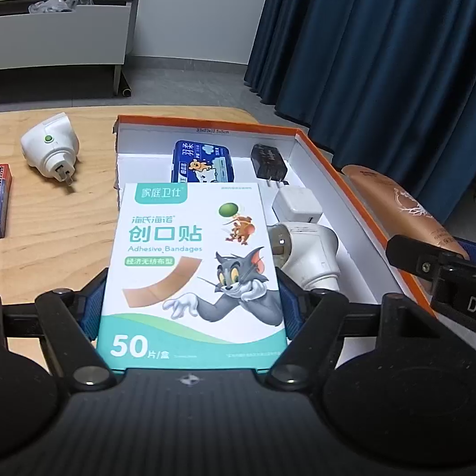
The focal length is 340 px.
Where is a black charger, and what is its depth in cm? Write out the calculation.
Position in the image: (267, 160)
Opposite edges: (251, 159), (286, 166)
Span in the image = sqrt((286 - 251)^2 + (166 - 159)^2) = 36 px
Real span: about 4.3 cm
Depth = focal length * real span / span in the image = 340 * 4.3 / 36 = 40.6 cm
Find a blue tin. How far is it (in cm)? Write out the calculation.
Position in the image: (202, 160)
Opposite edges: (172, 161), (231, 162)
Span in the image = sqrt((231 - 172)^2 + (162 - 161)^2) = 59 px
Real span: about 6.1 cm
Depth = focal length * real span / span in the image = 340 * 6.1 / 59 = 35.2 cm
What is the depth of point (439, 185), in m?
0.815
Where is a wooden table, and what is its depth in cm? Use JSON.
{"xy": [49, 214], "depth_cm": 29.2}
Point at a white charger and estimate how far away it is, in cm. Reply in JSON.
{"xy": [297, 203], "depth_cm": 32.0}
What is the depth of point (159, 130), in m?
0.374
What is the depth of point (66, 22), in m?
1.033
